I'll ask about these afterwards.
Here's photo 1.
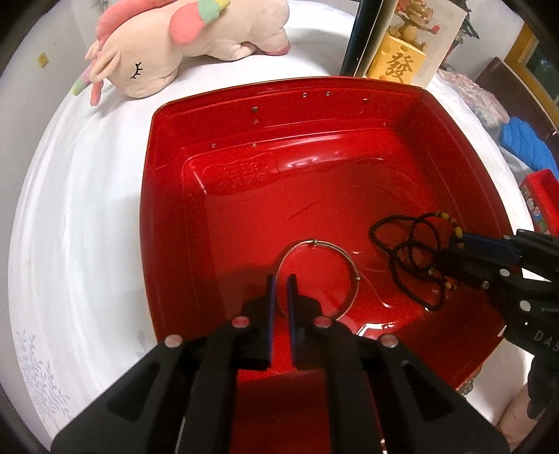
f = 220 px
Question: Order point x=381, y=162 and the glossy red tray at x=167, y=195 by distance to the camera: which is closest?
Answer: glossy red tray at x=167, y=195

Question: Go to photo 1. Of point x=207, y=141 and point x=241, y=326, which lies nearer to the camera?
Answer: point x=241, y=326

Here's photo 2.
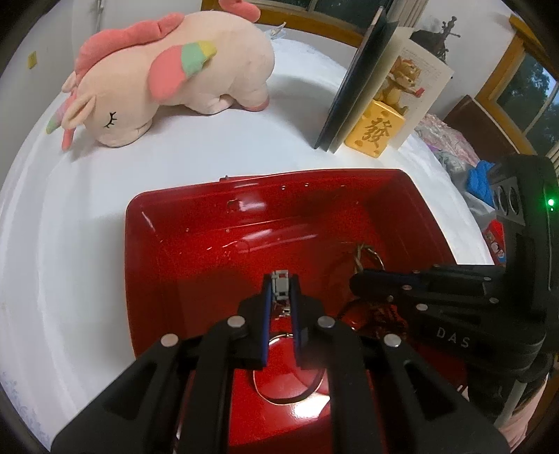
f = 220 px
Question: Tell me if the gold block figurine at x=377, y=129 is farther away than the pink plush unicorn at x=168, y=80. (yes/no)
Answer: yes

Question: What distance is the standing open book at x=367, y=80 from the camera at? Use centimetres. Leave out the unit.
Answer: 18.2

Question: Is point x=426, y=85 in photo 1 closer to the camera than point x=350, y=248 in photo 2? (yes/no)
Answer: no

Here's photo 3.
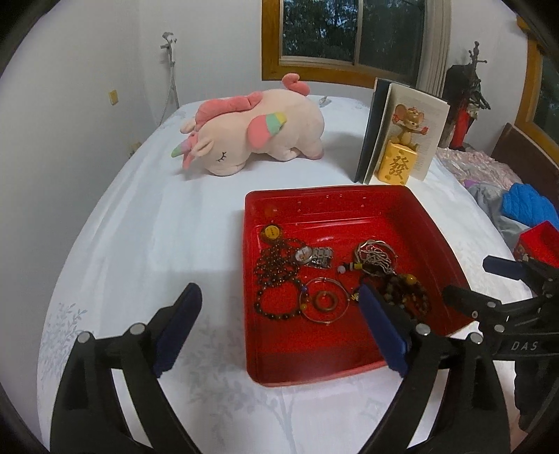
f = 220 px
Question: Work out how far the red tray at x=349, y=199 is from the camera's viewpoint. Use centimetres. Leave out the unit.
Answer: 31.0

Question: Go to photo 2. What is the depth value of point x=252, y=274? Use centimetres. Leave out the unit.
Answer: 18.0

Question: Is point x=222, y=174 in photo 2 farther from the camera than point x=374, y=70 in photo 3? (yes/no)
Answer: no

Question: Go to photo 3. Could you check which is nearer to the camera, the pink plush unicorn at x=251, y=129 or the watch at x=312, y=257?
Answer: watch

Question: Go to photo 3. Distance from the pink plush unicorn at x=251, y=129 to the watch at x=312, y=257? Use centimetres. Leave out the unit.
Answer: 24.5

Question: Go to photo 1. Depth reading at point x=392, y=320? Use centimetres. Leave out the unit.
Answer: 14.1

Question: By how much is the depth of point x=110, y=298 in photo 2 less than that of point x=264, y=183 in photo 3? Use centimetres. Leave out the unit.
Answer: 27.3

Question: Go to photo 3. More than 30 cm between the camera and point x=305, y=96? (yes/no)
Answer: yes

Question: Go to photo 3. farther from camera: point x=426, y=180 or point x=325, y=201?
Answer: point x=426, y=180

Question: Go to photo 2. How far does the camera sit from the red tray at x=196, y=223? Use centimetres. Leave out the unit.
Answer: 16.7

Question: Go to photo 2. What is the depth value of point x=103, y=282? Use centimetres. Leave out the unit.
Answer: 13.9

